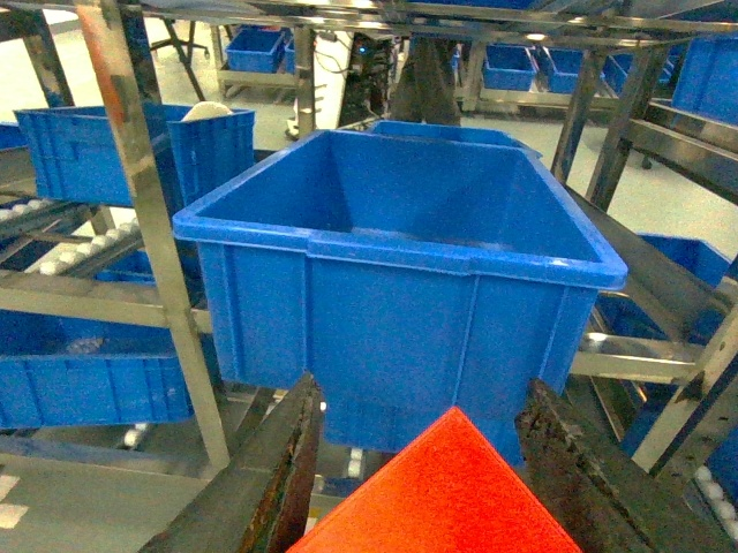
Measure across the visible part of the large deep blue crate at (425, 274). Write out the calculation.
Actual size ≈ 33.5 cm
Opposite edges: (206, 293), (619, 259)
Size in the image = √((619 - 206)² + (293 - 259)²) = 414 px
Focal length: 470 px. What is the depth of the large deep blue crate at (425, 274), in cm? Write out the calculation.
Distance = focal length × actual size / size in the image = 470 × 33.5 / 414 = 38.0 cm
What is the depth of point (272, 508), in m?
0.067
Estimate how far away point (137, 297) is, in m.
0.588
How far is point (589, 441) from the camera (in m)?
0.078
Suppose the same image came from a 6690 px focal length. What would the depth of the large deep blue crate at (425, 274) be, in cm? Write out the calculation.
Distance = focal length × actual size / size in the image = 6690 × 33.5 / 414 = 541.3 cm
